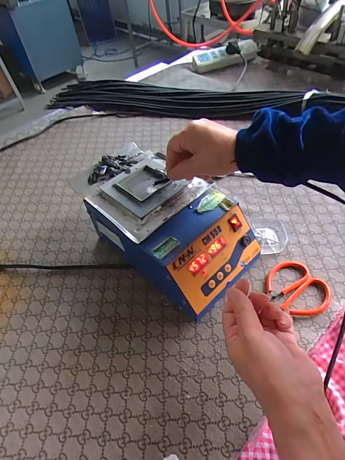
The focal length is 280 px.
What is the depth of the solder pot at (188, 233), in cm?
42.3
